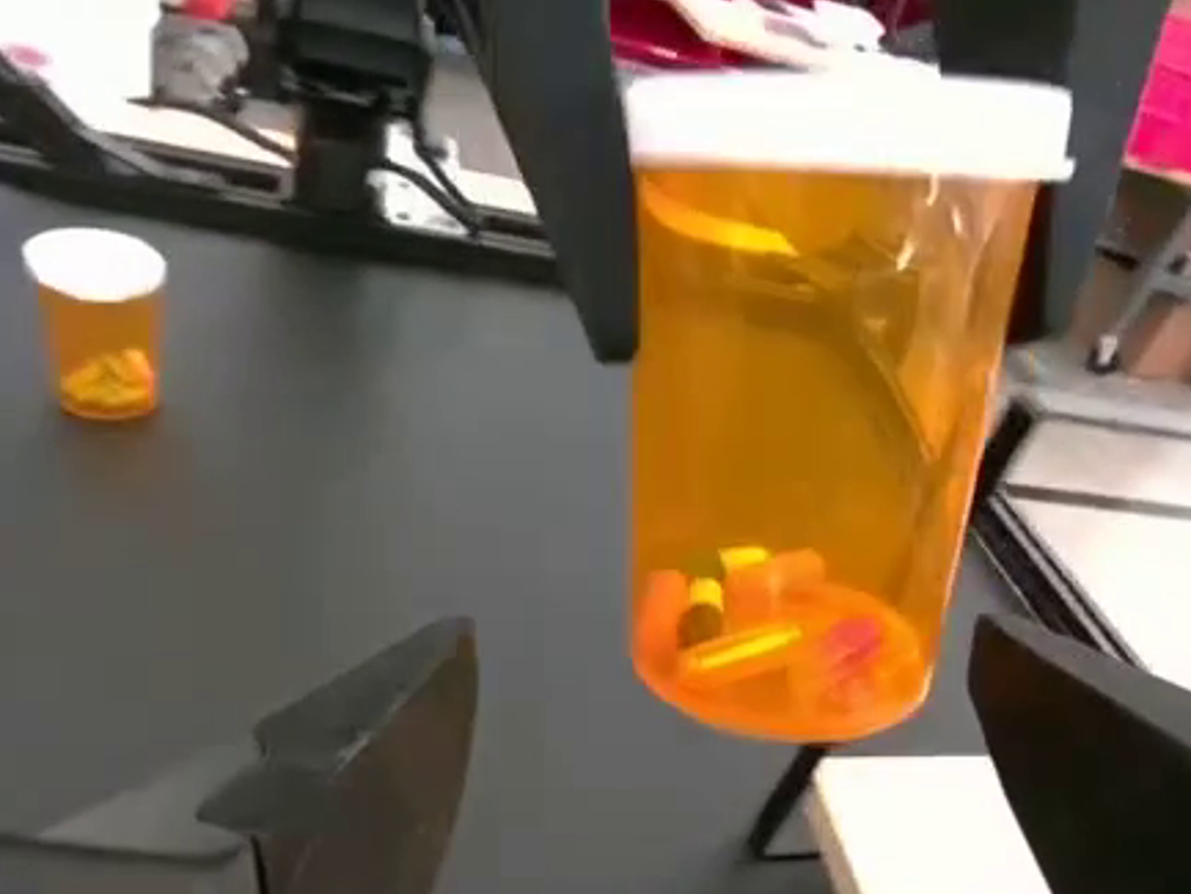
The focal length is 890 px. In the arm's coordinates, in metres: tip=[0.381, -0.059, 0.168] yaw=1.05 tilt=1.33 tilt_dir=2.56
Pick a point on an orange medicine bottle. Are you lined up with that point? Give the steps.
Orange medicine bottle: pixel (821, 411)
Going straight down, the gripper lands at: (723, 647)
Offset right in the image ≈ -0.002 m
Offset up in the image ≈ -0.005 m (measured parallel to the ground, though from here the point appears above the landing spot)
Image right, in the arm's axes = (cos(yaw), sin(yaw)) = (cos(1.05), sin(1.05)) = (0.498, 0.867)
Image up, in the arm's axes = (-sin(yaw), cos(yaw)) = (-0.867, 0.498)
Move = offset right × image right + offset up × image up = -0.002 × (0.498, 0.867) + (-0.005) × (-0.867, 0.498) = (0.003, -0.004) m
Goal = tip + move = (0.381, -0.059) + (0.003, -0.004) = (0.384, -0.063) m
Length of the move = √(0.003² + (-0.004)²) = 0.005 m
Lined up (within 0.02 m)? 0.005 < 0.02, so yes
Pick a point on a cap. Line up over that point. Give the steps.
Cap: pixel (848, 127)
Going straight down, the gripper lands at: (723, 647)
Offset right in the image ≈ -0.009 m (measured parallel to the ground, though from here the point appears right of the landing spot)
Offset up in the image ≈ -0.003 m
Image right, in the arm's axes = (cos(yaw), sin(yaw)) = (cos(1.05), sin(1.05)) = (0.498, 0.867)
Image up, in the arm's axes = (-sin(yaw), cos(yaw)) = (-0.867, 0.498)
Move = offset right × image right + offset up × image up = -0.009 × (0.498, 0.867) + (-0.003) × (-0.867, 0.498) = (-0.002, -0.009) m
Goal = tip + move = (0.381, -0.059) + (-0.002, -0.009) = (0.379, -0.068) m
Length of the move = √((-0.002)² + (-0.009)²) = 0.009 m
Already lined up (within 0.02 m)? 0.009 < 0.02, so yes
